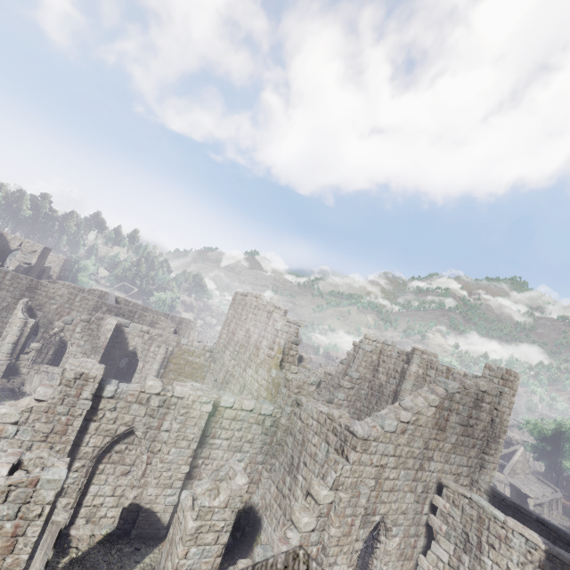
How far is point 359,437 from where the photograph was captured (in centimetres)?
1095

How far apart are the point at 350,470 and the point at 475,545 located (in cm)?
607

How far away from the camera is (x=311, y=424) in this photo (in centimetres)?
1345

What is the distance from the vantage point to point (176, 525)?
8406 mm

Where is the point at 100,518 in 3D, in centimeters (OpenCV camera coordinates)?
(-750, 949, 1157)

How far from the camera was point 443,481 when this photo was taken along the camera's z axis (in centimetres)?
1295

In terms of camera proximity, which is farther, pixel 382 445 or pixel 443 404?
pixel 443 404

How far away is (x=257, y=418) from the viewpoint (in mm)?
14391

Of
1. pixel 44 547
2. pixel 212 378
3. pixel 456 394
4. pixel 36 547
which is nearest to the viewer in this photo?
pixel 44 547

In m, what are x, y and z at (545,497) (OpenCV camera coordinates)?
(27.75, 22.63, 30.36)

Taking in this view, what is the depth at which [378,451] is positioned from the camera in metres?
11.5

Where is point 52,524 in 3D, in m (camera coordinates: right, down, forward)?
(-4.52, 4.66, 5.55)

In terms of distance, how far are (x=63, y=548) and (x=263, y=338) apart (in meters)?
13.6

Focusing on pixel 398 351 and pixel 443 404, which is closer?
pixel 443 404

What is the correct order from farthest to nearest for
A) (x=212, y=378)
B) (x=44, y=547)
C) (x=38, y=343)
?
(x=212, y=378), (x=38, y=343), (x=44, y=547)

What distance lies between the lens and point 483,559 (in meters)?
11.0

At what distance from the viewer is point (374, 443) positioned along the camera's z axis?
11344mm

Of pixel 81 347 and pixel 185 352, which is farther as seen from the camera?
pixel 185 352

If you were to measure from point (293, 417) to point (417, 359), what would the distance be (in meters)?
10.4

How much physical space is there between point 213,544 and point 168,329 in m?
23.6

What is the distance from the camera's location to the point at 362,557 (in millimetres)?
15016

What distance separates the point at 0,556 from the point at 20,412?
18.0 feet

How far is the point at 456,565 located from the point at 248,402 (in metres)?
10.7
